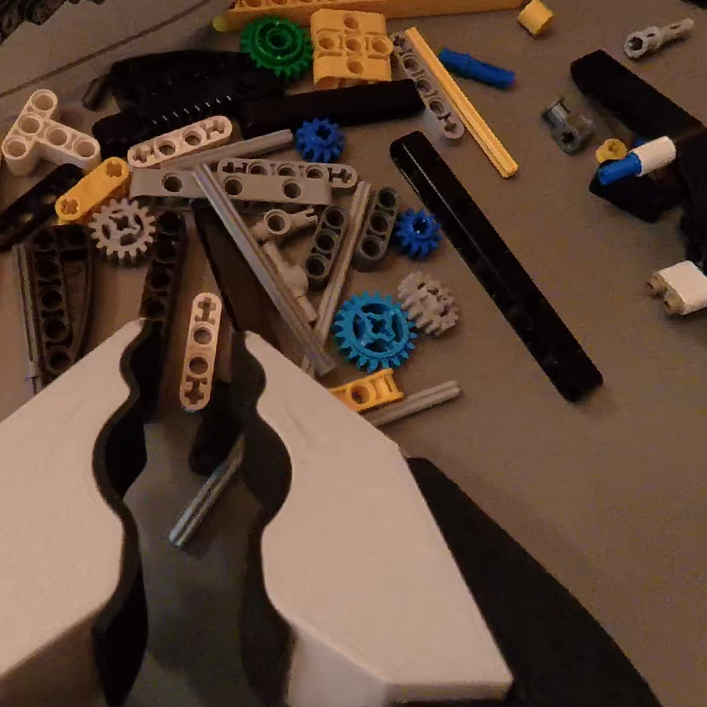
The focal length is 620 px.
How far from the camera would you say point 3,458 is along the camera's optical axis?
82 millimetres

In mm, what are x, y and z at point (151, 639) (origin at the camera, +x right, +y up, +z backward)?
(-47, -66, -131)

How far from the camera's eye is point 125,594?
6.7 cm

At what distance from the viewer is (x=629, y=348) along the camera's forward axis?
200 mm

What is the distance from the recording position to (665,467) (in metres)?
0.190

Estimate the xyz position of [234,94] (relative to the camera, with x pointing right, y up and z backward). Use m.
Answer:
(-0.036, 0.071, -0.176)

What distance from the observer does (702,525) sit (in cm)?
18.8

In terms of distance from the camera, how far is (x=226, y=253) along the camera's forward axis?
161 millimetres

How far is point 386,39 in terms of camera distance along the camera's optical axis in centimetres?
19.9

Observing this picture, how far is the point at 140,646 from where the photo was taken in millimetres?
118

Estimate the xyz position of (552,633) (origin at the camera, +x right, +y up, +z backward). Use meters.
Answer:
(0.020, -0.032, -0.075)

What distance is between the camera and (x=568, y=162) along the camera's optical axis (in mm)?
216
